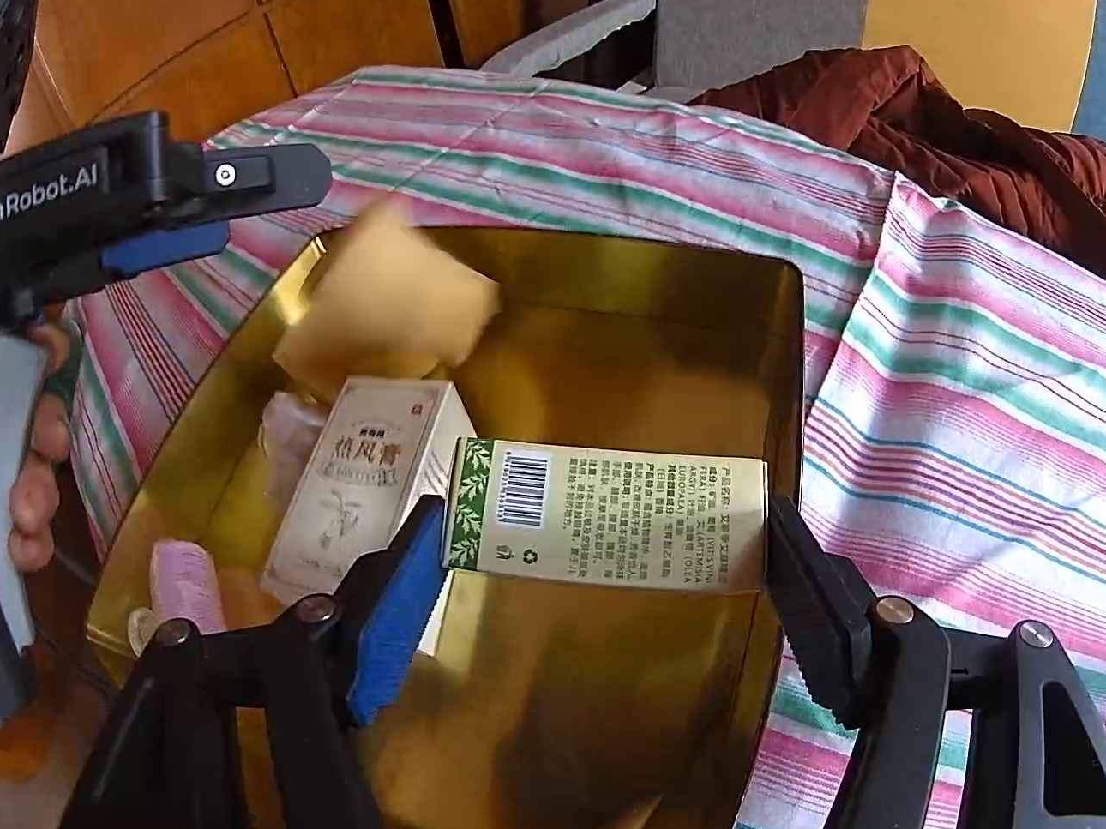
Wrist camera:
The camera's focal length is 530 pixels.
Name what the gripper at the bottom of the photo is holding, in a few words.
A small cream-and-green printed box

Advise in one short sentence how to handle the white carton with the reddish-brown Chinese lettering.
Grip it gently by its opposite sides so the carton isn't crushed.

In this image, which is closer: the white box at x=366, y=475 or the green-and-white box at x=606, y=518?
green-and-white box

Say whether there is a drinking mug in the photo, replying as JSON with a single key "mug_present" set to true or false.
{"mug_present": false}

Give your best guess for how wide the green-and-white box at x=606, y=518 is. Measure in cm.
2.9

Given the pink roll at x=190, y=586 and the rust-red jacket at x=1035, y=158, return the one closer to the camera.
pink roll

